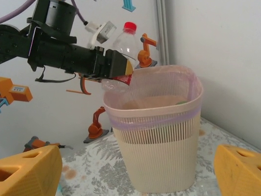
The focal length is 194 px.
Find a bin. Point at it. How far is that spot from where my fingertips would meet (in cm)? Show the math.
Where the fingertips would meet: at (137, 155), depth ≈ 9.4 cm
Bin: at (156, 159), depth ≈ 47.7 cm
Forward = object depth - fingertip depth = 47.7 - 9.4 = 38.3 cm
Right of the fingertips ≈ 4.7 cm
Down from the fingertips ≈ 15.1 cm
Straight-line distance = √(forward² + right² + down²) = √(38.3² + 4.7² + 15.1²) = 41.4 cm
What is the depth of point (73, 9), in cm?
35.6
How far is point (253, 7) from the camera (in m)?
0.563
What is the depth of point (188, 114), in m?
0.426
